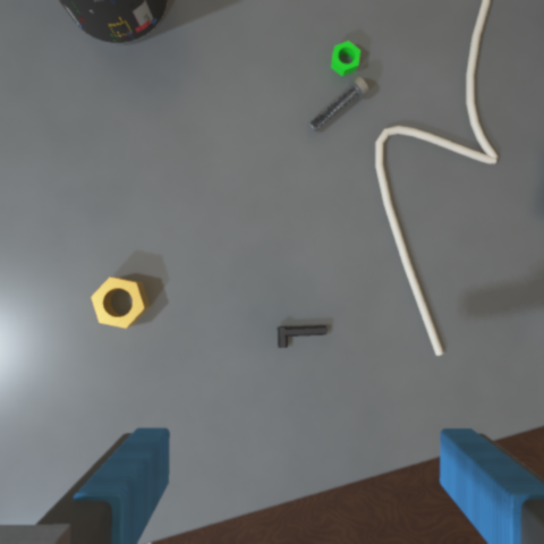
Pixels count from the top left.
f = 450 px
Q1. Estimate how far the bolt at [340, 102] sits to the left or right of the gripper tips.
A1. Right by 3.8 centimetres.

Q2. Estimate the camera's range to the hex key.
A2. 33.2 centimetres.

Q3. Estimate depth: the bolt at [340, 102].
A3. 33.2 centimetres.

